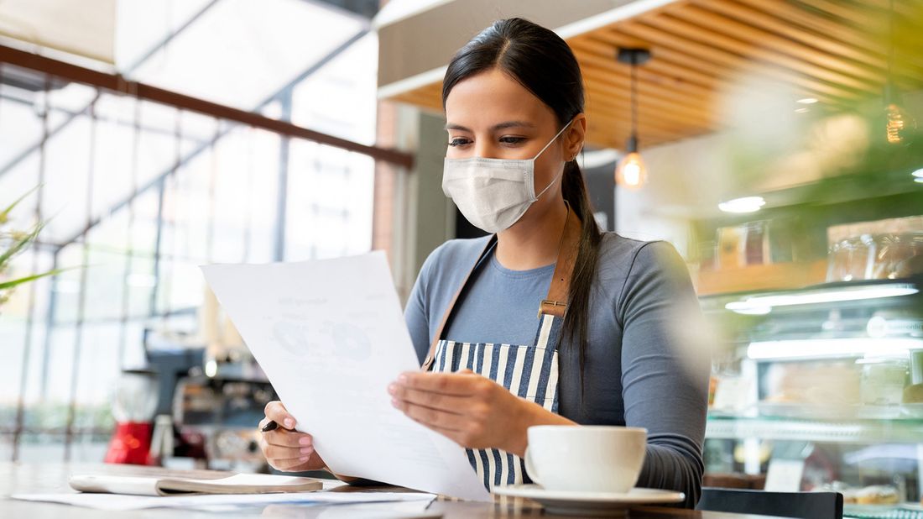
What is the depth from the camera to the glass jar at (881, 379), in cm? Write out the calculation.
Edge pixels: (859, 380), (909, 380)
Real size across the line of sight ~ 14.1 cm
Size in pixels = 909 - 859 = 50 px
Focal length ~ 930 px
Depth = focal length * real size / size in pixels = 930 * 14.1 / 50 = 262.3 cm
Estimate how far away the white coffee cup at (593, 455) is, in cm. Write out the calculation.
Edge pixels: (524, 457), (644, 461)
Real size across the line of sight ~ 10.8 cm
Size in pixels = sqrt((644 - 524)**2 + (461 - 457)**2) = 120 px
Depth = focal length * real size / size in pixels = 930 * 10.8 / 120 = 83.7 cm
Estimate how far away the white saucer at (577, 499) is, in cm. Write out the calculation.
Edge pixels: (493, 493), (685, 499)
Real size across the line of sight ~ 16.9 cm
Size in pixels = sqrt((685 - 493)**2 + (499 - 493)**2) = 192 px
Depth = focal length * real size / size in pixels = 930 * 16.9 / 192 = 81.9 cm
